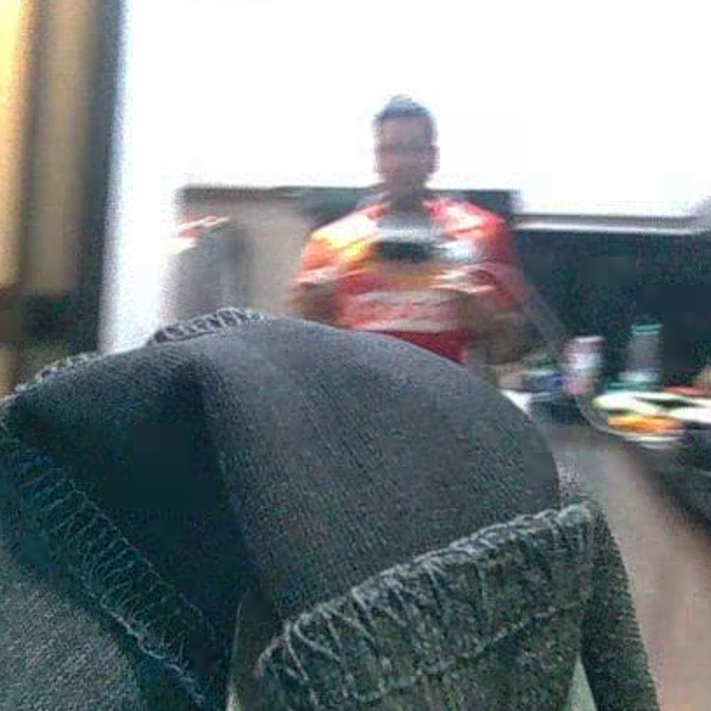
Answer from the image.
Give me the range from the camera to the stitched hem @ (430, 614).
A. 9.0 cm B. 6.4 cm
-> B.
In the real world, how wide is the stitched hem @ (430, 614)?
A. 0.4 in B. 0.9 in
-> A.
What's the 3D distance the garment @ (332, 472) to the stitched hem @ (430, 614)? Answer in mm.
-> 18 mm.
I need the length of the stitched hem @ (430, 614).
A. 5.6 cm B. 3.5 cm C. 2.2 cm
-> B.
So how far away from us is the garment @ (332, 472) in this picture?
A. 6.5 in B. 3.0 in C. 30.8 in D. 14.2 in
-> B.
